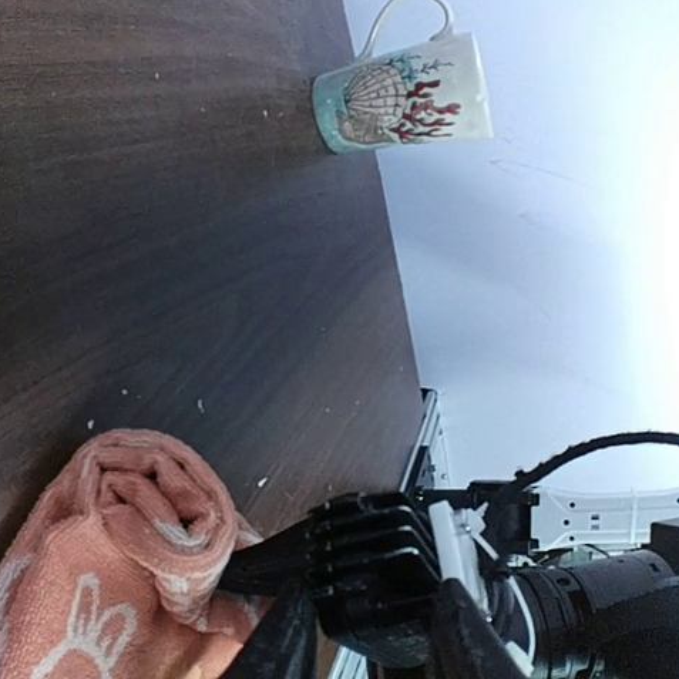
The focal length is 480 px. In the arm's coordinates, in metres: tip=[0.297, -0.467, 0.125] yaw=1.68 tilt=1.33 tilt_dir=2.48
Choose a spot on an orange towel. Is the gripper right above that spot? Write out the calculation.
Orange towel: at (103, 590)
Going straight down, the gripper lands at: (374, 599)
Error right in the picture ≈ 0.009 m, ignoring height (the point only appears left of the landing spot because of the viewpoint)
Error up in the picture ≈ -0.013 m
Picture right, in the arm's axes = (cos(yaw), sin(yaw)) = (cos(1.68), sin(1.68)) = (-0.109, 0.994)
Picture up, in the arm's axes = (-sin(yaw), cos(yaw)) = (-0.994, -0.109)
Move = error right · picture right + error up · picture up = 0.009 · (-0.109, 0.994) + (-0.013) · (-0.994, -0.109) = (0.012, 0.010) m
New position = tip + move = (0.297, -0.467) + (0.012, 0.010) = (0.309, -0.457) m
Length of the move = √(0.012² + 0.010²) = 0.016 m
Lined up (within 0.02 m)? 0.016 < 0.02, so yes
